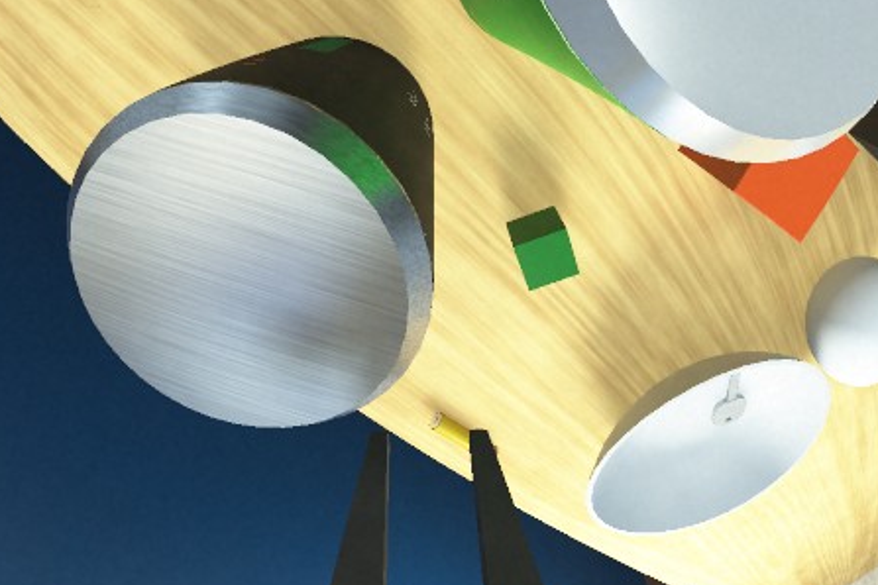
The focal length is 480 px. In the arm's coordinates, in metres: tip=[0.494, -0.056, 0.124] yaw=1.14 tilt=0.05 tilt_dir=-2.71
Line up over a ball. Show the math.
Ball: pixel (861, 320)
Going straight down, the gripper lands at: (431, 257)
Error right in the picture ~ 0.196 m
Error up in the picture ~ -0.002 m
Picture right, in the arm's axes = (cos(yaw), sin(yaw)) = (cos(1.14), sin(1.14)) = (0.418, 0.909)
Picture up, in the arm's axes = (-sin(yaw), cos(yaw)) = (-0.909, 0.418)
Move = error right * picture right + error up * picture up = 0.196 * (0.418, 0.909) + (-0.002) * (-0.909, 0.418) = (0.084, 0.177) m
Target = tip + move = (0.494, -0.056) + (0.084, 0.177) = (0.578, 0.121) m
Length of the move = sqrt(0.084**2 + 0.177**2) = 0.196 m
Lined up already (within 0.02 m)? 0.196 >= 0.02, so no
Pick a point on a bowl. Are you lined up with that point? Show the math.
Bowl: pixel (702, 454)
Going straight down, the gripper lands at: (431, 257)
Error right in the picture ~ 0.176 m
Error up in the picture ~ -0.141 m
Picture right, in the arm's axes = (cos(yaw), sin(yaw)) = (cos(1.14), sin(1.14)) = (0.418, 0.909)
Picture up, in the arm's axes = (-sin(yaw), cos(yaw)) = (-0.909, 0.418)
Move = error right * picture right + error up * picture up = 0.176 * (0.418, 0.909) + (-0.141) * (-0.909, 0.418) = (0.202, 0.101) m
Target = tip + move = (0.494, -0.056) + (0.202, 0.101) = (0.696, 0.045) m
Length of the move = sqrt(0.202**2 + 0.101**2) = 0.226 m
Lined up (within 0.02 m)? 0.226 >= 0.02, so no
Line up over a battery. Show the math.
Battery: pixel (452, 430)
Going straight down, the gripper lands at: (431, 257)
Error right in the picture ~ 0.011 m
Error up in the picture ~ -0.097 m
Picture right, in the arm's axes = (cos(yaw), sin(yaw)) = (cos(1.14), sin(1.14)) = (0.418, 0.909)
Picture up, in the arm's axes = (-sin(yaw), cos(yaw)) = (-0.909, 0.418)
Move = error right * picture right + error up * picture up = 0.011 * (0.418, 0.909) + (-0.097) * (-0.909, 0.418) = (0.093, -0.031) m
Target = tip + move = (0.494, -0.056) + (0.093, -0.031) = (0.587, -0.087) m
Length of the move = sqrt(0.093**2 + (-0.031)**2) = 0.098 m
Lined up already (within 0.02 m)? 0.098 >= 0.02, so no
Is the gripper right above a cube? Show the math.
Cube: pixel (543, 248)
Going straight down, the gripper lands at: (431, 257)
Error right in the picture ~ 0.041 m
Error up in the picture ~ 0.016 m
Picture right, in the arm's axes = (cos(yaw), sin(yaw)) = (cos(1.14), sin(1.14)) = (0.418, 0.909)
Picture up, in the arm's axes = (-sin(yaw), cos(yaw)) = (-0.909, 0.418)
Move = error right * picture right + error up * picture up = 0.041 * (0.418, 0.909) + 0.016 * (-0.909, 0.418) = (0.003, 0.044) m
Target = tip + move = (0.494, -0.056) + (0.003, 0.044) = (0.497, -0.012) m
Length of the move = sqrt(0.003**2 + 0.044**2) = 0.044 m
Lined up (within 0.02 m)? 0.044 >= 0.02, so no
